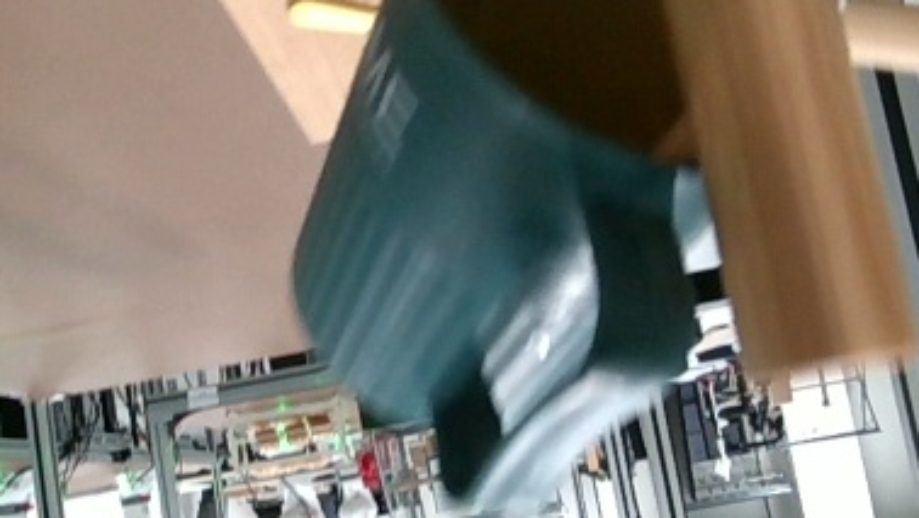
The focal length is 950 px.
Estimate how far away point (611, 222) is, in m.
0.154
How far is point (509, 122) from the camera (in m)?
0.149
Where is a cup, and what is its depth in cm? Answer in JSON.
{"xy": [487, 266], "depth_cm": 17.0}
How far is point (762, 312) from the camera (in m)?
0.135
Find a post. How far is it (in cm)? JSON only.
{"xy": [779, 96], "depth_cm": 13.2}
